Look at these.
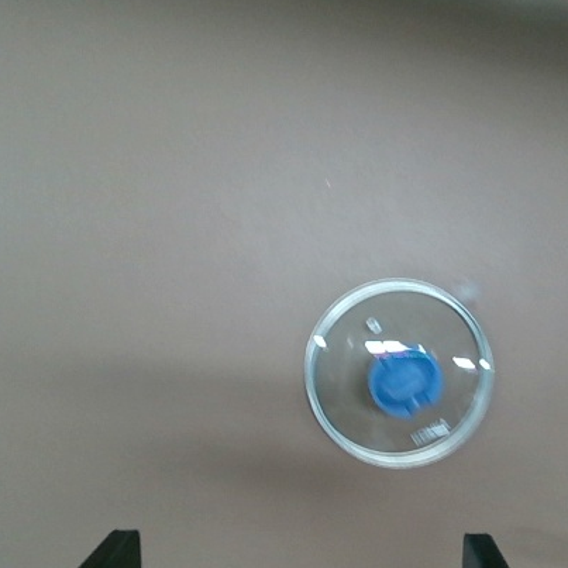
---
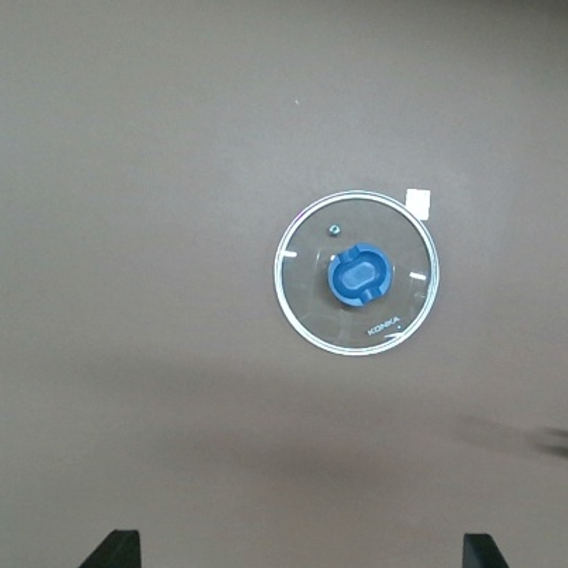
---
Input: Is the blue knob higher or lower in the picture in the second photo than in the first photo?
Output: higher
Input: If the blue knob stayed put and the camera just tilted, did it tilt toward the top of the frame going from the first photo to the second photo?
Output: no
